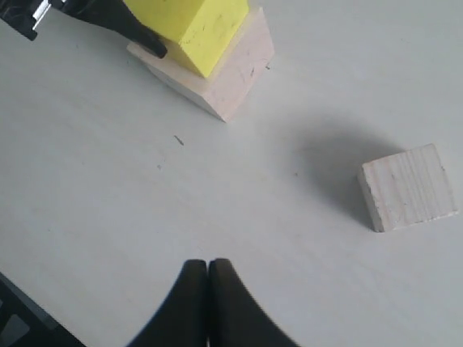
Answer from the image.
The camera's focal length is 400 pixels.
Input: If the picture were mirrored horizontally, on which side of the small cube at column 406, row 185 would the yellow cube at column 197, row 28 show up, right or left?
Output: right
Input: Suppose the robot picks up the yellow cube at column 197, row 28, then the small cube at column 406, row 185. Which way does its hand move between the picks, right or left?
Output: right
